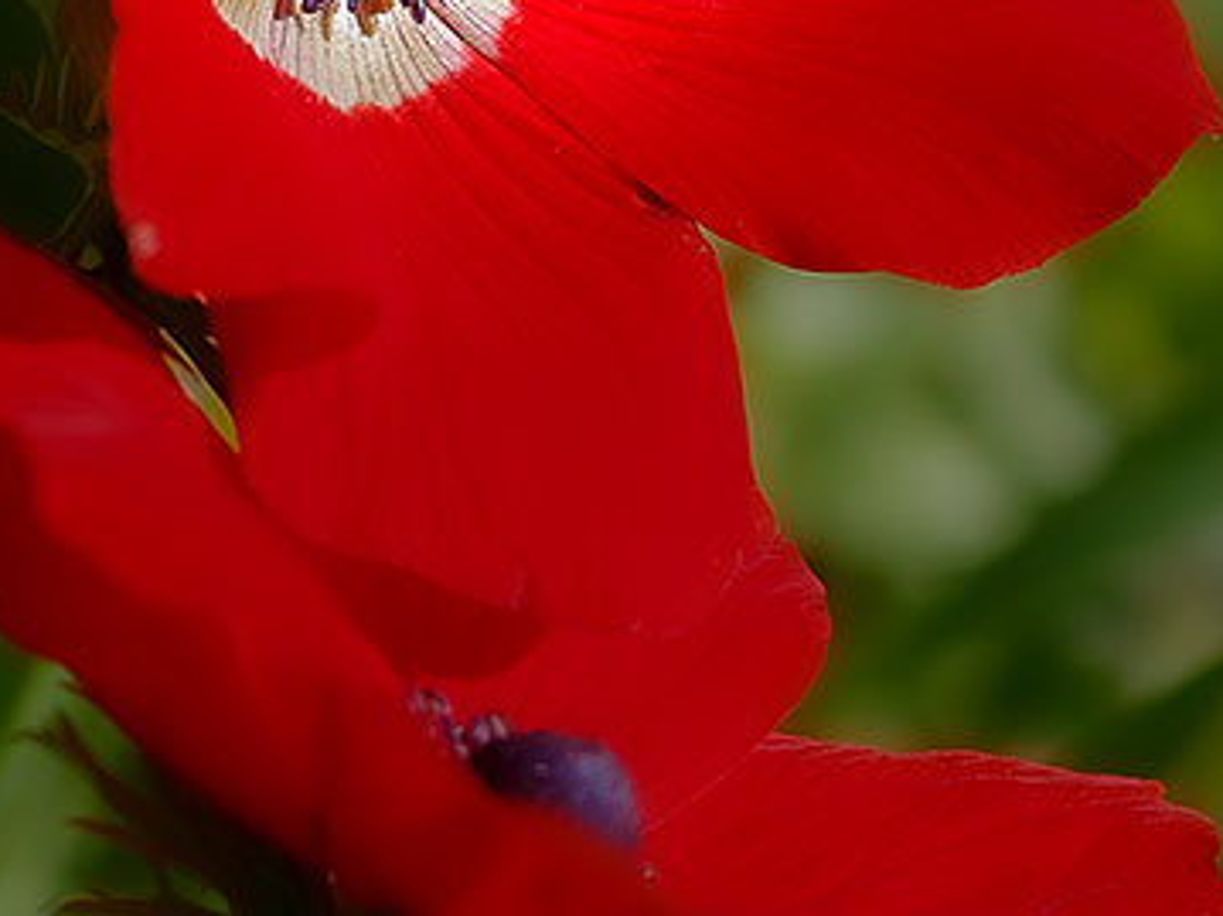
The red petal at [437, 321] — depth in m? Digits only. 0.198
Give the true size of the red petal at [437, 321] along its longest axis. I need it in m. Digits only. 0.035
